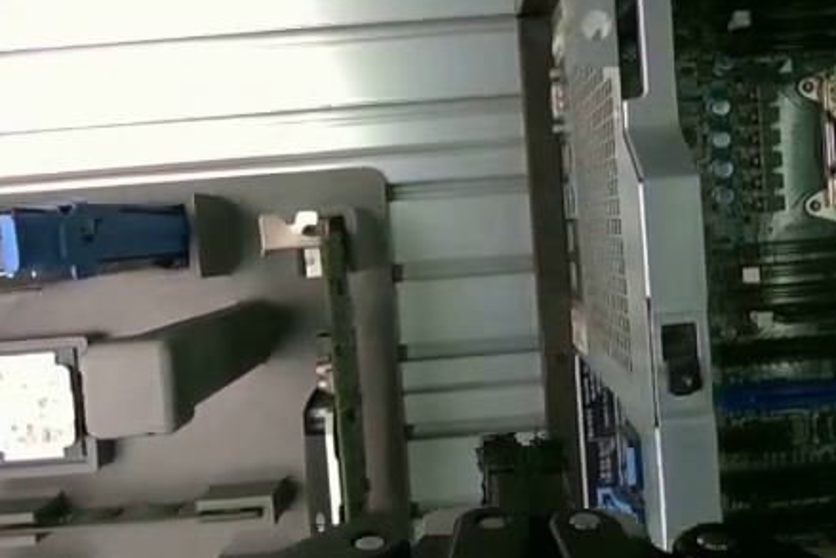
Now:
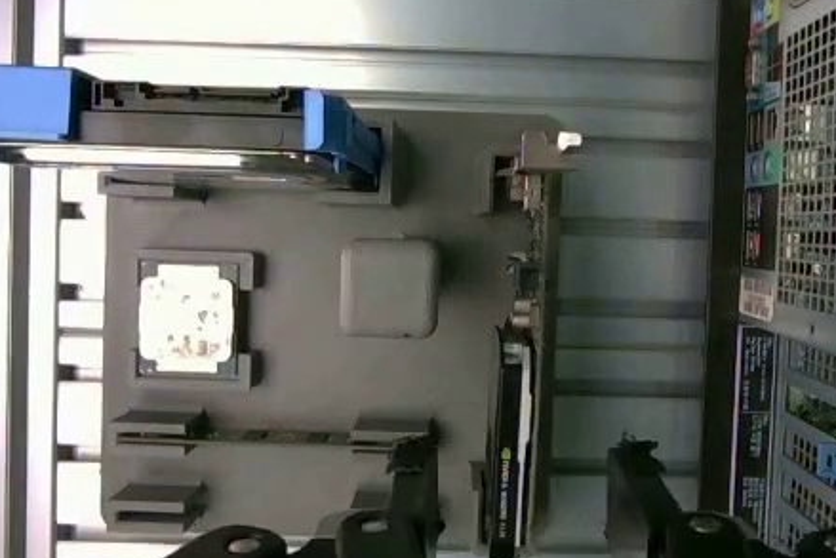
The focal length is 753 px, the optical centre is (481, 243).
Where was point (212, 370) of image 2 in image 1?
[59, 455]
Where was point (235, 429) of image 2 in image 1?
[92, 508]
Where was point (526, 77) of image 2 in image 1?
[343, 130]
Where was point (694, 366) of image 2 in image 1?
[540, 399]
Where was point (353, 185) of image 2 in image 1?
[160, 264]
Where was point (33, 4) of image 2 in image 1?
out of view
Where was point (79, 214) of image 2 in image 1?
out of view
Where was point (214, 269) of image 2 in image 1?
[49, 356]
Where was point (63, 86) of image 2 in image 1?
out of view
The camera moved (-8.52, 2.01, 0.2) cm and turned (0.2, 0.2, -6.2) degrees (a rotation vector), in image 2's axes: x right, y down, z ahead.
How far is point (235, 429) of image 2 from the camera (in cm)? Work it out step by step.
In image 1: (92, 508)
Lens distortion: small
Without the rotation = (92, 508) rotated by (-0.2, -0.2, 6.2) degrees = (62, 468)
Parallax in x = 62 − 235 = -173 px
Pixels from centre = 62 − 481 = -419 px
Depth = (focal length × move right − pixels from centre × move ahead) / parallax = (753 × (-8.52) − (-419) × 0.2) / (-173) = (-6415.56 − (-83.8)) / (-173) = -6331.76 / (-173) = 36.6 cm
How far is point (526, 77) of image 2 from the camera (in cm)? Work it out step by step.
In image 1: (343, 130)
Lens distortion: small
Without the rotation = (343, 130) rotated by (-0.2, -0.2, 6.2) degrees = (353, 118)
Parallax in x = 353 − 526 = -173 px
Pixels from centre = 353 − 481 = -128 px
Depth = (focal length × move right − pixels from centre × move ahead) / parallax = (753 × (-8.52) − (-128) × 0.2) / (-173) = (-6415.56 − (-25.6)) / (-173) = -6389.96 / (-173) = 36.9 cm
